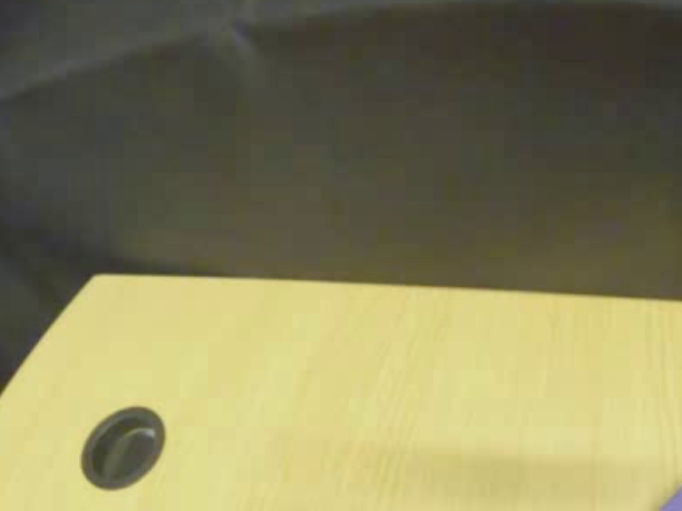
Let me know the depth of the point at column 446, row 467. (in cm) Roughly is fine. Say it as you would aloud.
twenty-four centimetres

I want the one farther from the camera, the point at column 376, row 256 or the point at column 501, row 140.
the point at column 376, row 256

Which of the point at column 332, row 481 and the point at column 277, row 346 is the camera farther from?
the point at column 277, row 346

Camera-to-point at column 524, row 406 range? (in cm) Roughly is fine. Say it as you would aloud.
twenty-six centimetres

Estimate depth: the point at column 314, row 110. (in cm) Roughly is fine. Say it as you would aloud.
thirty-two centimetres

